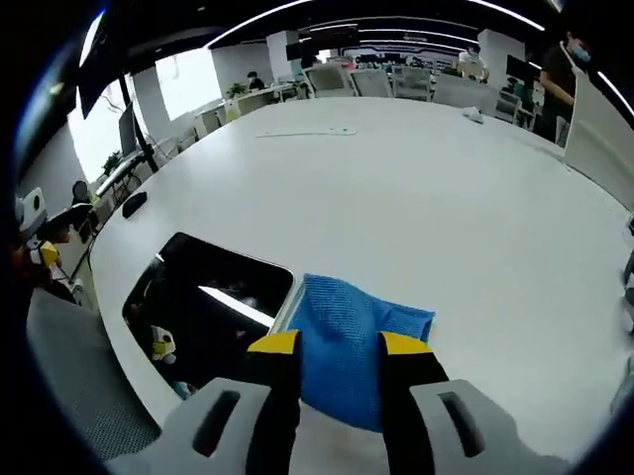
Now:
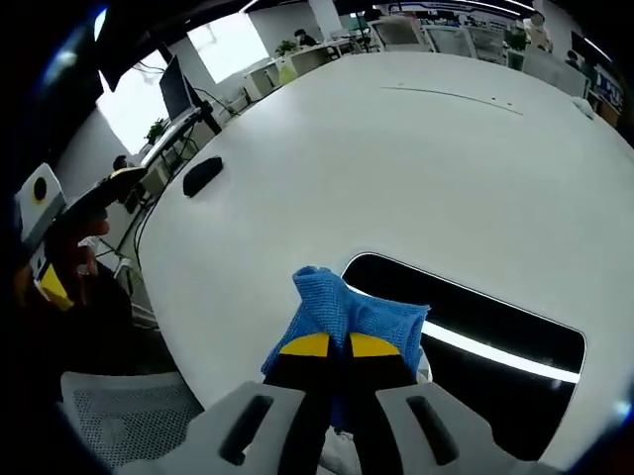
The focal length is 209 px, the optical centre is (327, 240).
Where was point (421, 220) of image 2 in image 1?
[208, 214]
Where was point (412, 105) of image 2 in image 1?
[259, 146]
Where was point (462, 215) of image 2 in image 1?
[229, 208]
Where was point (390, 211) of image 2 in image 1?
[198, 213]
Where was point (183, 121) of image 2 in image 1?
[130, 160]
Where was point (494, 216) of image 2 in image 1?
[249, 204]
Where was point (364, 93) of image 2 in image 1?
[240, 142]
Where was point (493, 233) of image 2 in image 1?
[241, 213]
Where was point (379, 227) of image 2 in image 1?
[190, 221]
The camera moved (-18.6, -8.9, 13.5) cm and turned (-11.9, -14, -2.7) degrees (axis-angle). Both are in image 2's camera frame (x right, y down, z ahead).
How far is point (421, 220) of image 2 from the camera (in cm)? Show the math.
Match in image 1: (208, 214)
Lens distortion: too large to triangulate
Depth by eye ≈ 16.3 cm
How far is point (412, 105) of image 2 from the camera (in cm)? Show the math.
Match in image 1: (259, 146)
Lens distortion: too large to triangulate
Depth by eye ≈ 27.5 cm
